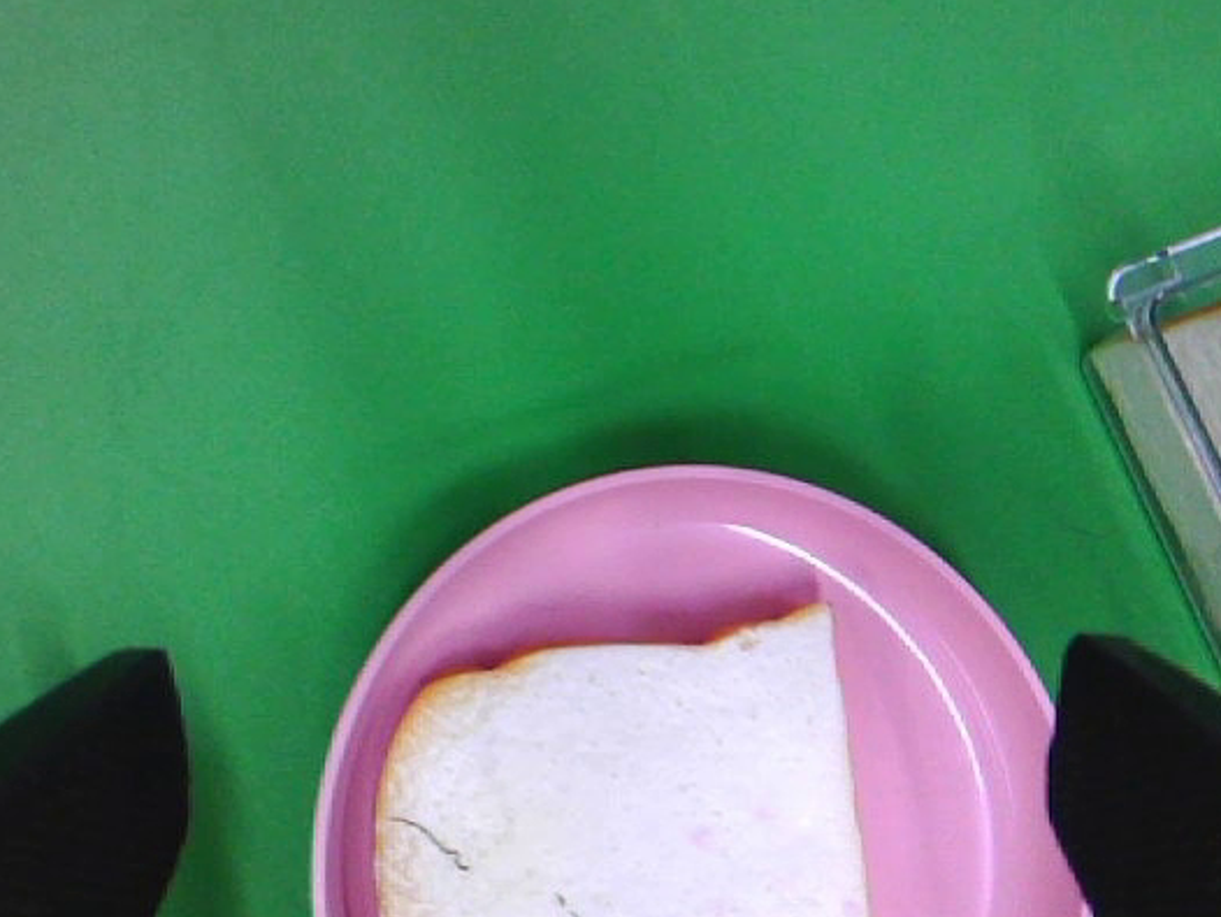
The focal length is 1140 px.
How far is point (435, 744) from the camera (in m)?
0.311
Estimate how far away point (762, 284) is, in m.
0.365
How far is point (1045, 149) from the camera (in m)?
0.383
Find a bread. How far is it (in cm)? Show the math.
Pixel: (618, 846)
Edges: (377, 878), (853, 810)
Size in the image = √((853 − 377)² + (878 − 810)²) = 481 px
Real size ≈ 12.9 cm
Depth = focal length × real size ÷ size in the image = 1140 × 12.9 ÷ 481 = 30.6 cm
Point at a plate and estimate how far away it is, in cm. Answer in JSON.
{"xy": [672, 553], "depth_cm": 33.8}
